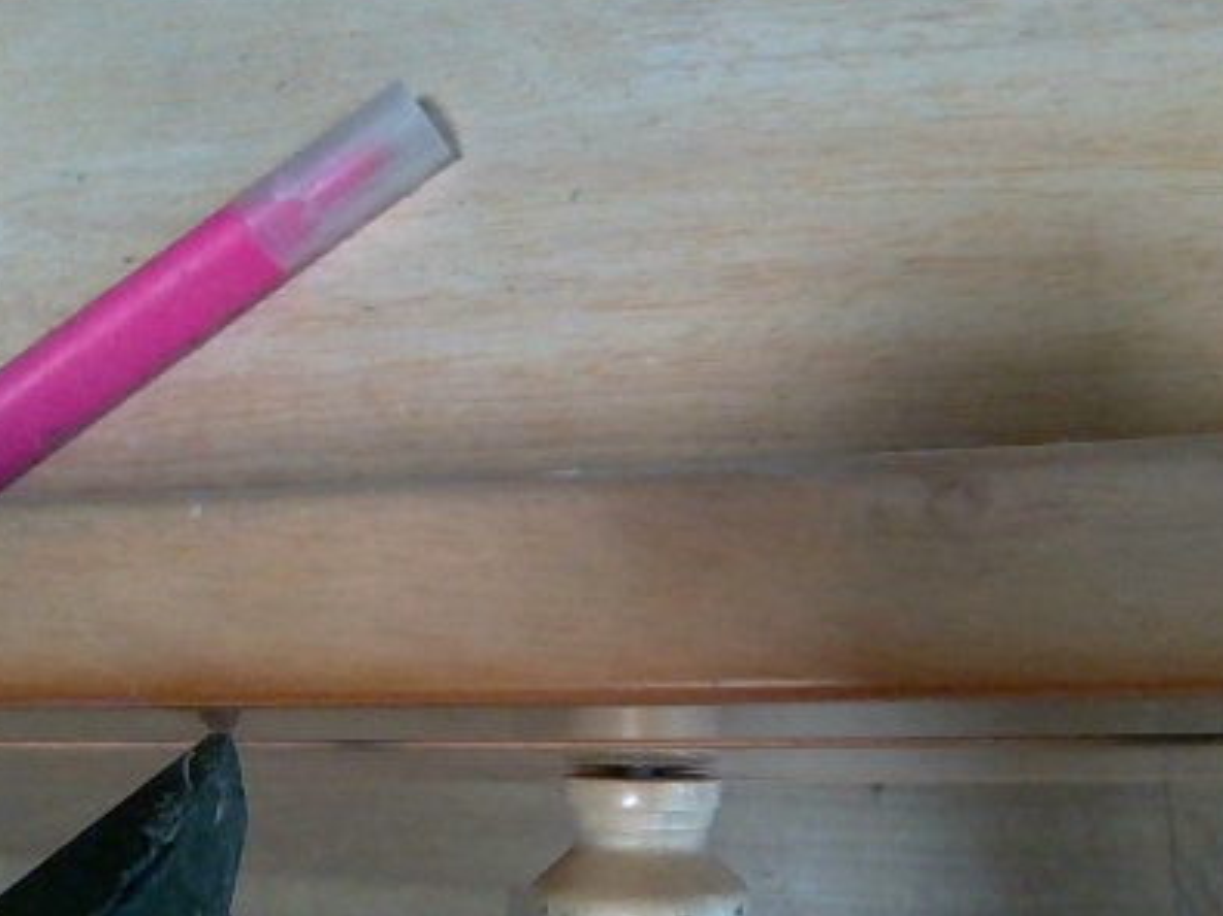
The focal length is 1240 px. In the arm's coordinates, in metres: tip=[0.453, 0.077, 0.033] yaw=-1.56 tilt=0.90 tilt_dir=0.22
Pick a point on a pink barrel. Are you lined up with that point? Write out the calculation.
Pink barrel: pixel (35, 388)
Going straight down, the gripper lands at: (721, 765)
Gap right in the image ≈ -0.126 m
Gap up in the image ≈ 0.071 m
Image right, in the arm's axes = (cos(yaw), sin(yaw)) = (cos(-1.56), sin(-1.56)) = (0.011, -1.000)
Image up, in the arm's axes = (-sin(yaw), cos(yaw)) = (1.000, 0.011)
Move = gap right × image right + gap up × image up = -0.126 × (0.011, -1.000) + 0.071 × (1.000, 0.011) = (0.070, 0.127) m
New position = tip + move = (0.453, 0.077) + (0.070, 0.127) = (0.523, 0.204) m
Length of the move = √(0.070² + 0.127²) = 0.145 m
Lined up (within 0.02 m)? 0.145 ≥ 0.02, so no
